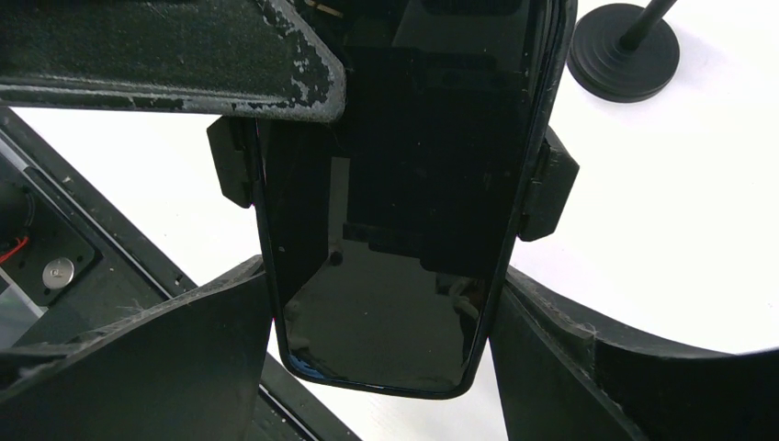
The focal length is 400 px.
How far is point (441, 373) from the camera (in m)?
0.129
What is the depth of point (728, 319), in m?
0.353
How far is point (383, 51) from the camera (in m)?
0.085
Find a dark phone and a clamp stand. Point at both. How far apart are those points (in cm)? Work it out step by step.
Dark phone: at (393, 184), depth ≈ 9.9 cm
Clamp stand: at (623, 62), depth ≈ 40.0 cm
Offset in the image plane ≈ 28.3 cm
Depth offset = 40.0 - 9.9 = 30.1 cm
Straight-line distance = √(offset in the image plane² + depth offset²) = √(28.3² + 30.1²) = 41.3 cm
